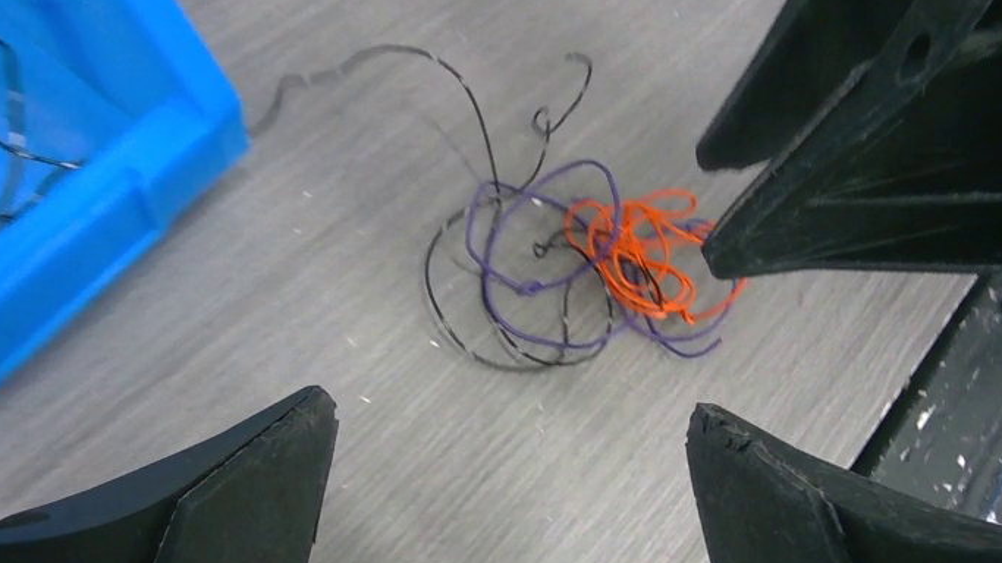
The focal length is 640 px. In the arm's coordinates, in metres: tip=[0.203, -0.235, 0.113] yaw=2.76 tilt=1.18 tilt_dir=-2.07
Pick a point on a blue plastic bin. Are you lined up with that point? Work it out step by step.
Blue plastic bin: pixel (128, 93)
Going straight down, the gripper lands at: (443, 458)
Offset right in the picture ≈ -0.119 m
Offset up in the picture ≈ 0.119 m
Picture right, in the arm's axes = (cos(yaw), sin(yaw)) = (cos(2.76), sin(2.76)) = (-0.928, 0.372)
Picture up, in the arm's axes = (-sin(yaw), cos(yaw)) = (-0.372, -0.928)
Move = offset right · picture right + offset up · picture up = -0.119 · (-0.928, 0.372) + 0.119 · (-0.372, -0.928) = (0.066, -0.155) m
Target = tip + move = (0.203, -0.235) + (0.066, -0.155) = (0.269, -0.390) m
Length of the move = √(0.066² + (-0.155)²) = 0.168 m
Lined up (within 0.02 m)? 0.168 ≥ 0.02, so no
